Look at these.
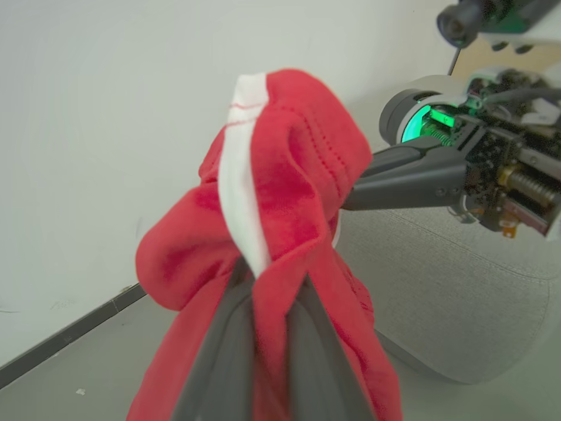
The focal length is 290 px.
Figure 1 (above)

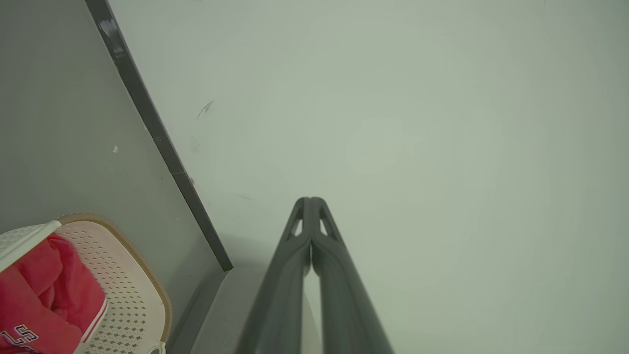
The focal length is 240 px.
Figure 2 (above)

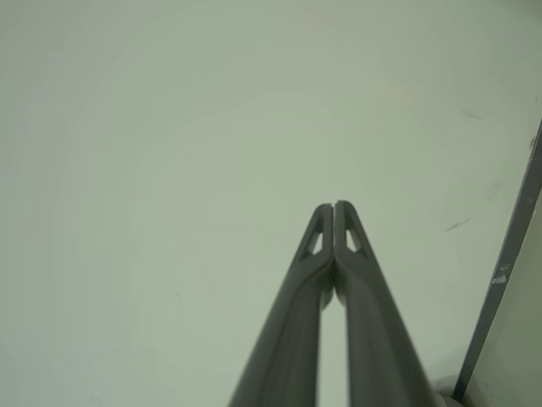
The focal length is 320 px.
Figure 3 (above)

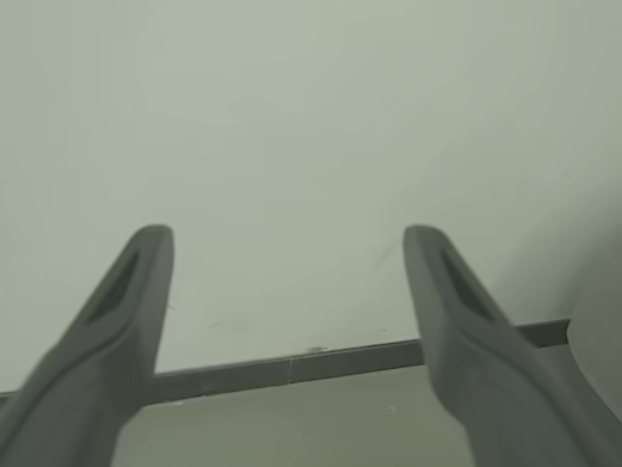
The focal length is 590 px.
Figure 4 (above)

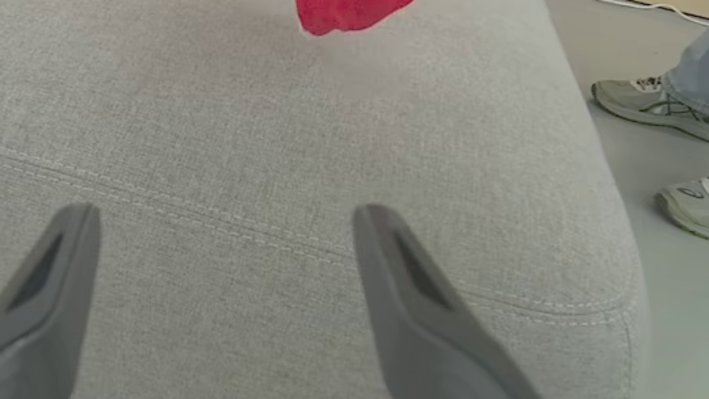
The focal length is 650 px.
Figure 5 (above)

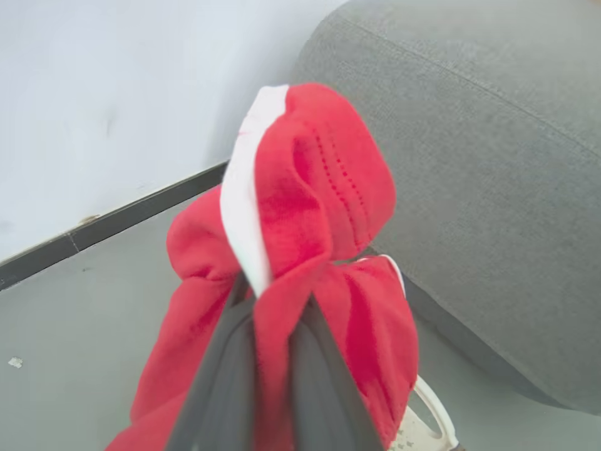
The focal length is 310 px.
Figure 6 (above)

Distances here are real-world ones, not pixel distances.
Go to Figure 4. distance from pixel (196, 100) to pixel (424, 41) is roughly 20.8cm
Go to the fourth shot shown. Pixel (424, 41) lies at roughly 50.5cm from the camera.
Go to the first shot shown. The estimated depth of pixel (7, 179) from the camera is 35.5cm.
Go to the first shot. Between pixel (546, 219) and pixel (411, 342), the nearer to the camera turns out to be pixel (546, 219).
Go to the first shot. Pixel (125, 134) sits 44.6cm from the camera.
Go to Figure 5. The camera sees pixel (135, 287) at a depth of 30.9cm.
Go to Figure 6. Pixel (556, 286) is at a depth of 28.8cm.
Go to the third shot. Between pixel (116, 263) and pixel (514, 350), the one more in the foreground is pixel (116, 263).
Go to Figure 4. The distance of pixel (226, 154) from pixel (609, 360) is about 43.3cm.
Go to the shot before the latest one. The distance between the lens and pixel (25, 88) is 31.4cm.
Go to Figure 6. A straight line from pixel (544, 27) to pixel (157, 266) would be 56.1cm long.
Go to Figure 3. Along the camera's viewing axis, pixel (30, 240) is 57.7cm out.
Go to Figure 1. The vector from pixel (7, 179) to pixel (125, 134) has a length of 16.6cm.
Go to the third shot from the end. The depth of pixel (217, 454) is 65.0cm.
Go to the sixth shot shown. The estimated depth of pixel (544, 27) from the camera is 32.9cm.
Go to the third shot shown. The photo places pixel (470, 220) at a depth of 64.5cm.
